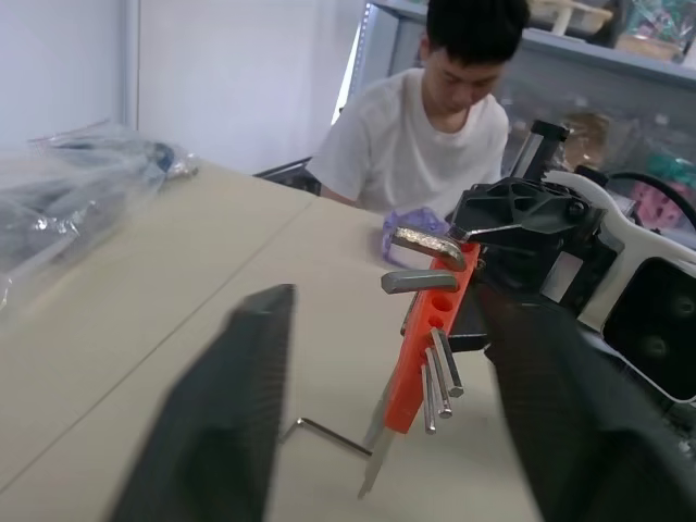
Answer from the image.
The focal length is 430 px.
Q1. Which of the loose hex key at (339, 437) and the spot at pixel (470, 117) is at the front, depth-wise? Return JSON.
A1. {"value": "loose hex key at (339, 437)"}

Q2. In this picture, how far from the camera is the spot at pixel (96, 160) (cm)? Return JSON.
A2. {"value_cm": 62}

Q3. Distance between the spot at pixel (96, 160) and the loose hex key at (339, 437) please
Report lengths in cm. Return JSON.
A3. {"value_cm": 55}

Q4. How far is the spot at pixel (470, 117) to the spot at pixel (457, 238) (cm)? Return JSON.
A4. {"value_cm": 89}

